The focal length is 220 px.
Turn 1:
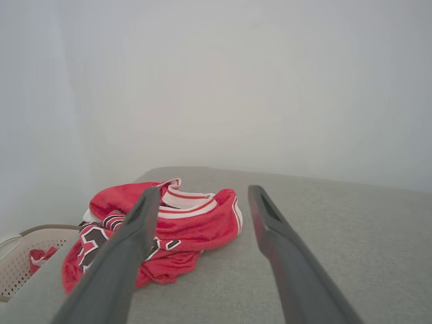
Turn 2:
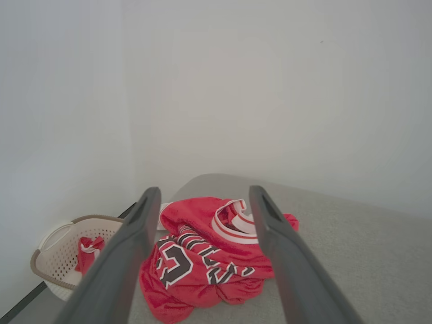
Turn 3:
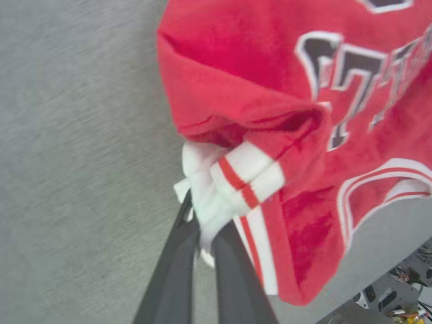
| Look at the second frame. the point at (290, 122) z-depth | 0.603 meters. |
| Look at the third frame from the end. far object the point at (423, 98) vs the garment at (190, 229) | The point at (423, 98). |
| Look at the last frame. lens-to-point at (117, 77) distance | 0.147 meters. |
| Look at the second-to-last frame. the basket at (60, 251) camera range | 0.585 meters. |
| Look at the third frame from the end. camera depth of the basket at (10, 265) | 0.524 meters. |
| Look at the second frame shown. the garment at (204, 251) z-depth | 0.262 meters. |
